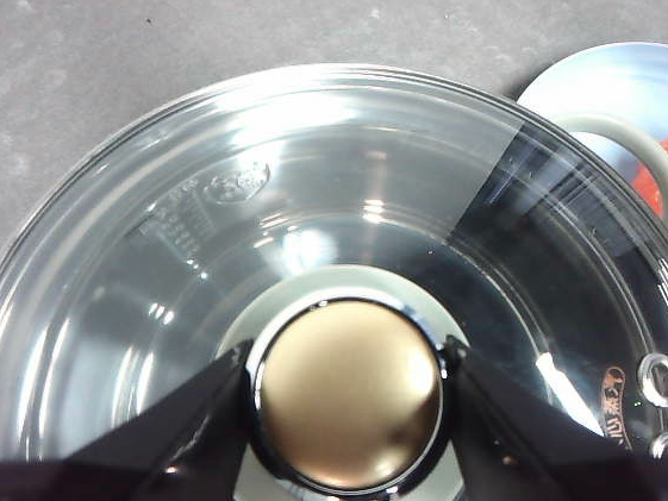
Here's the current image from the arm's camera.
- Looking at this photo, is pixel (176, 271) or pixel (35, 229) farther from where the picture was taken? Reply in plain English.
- I think pixel (176, 271).
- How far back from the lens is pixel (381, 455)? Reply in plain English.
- Looks like 3.8 inches.
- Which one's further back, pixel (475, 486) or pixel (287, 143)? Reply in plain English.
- Farther: pixel (287, 143)
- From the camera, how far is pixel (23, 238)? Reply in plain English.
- That's 6.9 inches.
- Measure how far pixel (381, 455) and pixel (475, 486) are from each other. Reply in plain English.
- Close to 0.9 inches.
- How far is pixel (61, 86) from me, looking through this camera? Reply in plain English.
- The camera is 14.2 inches from pixel (61, 86).
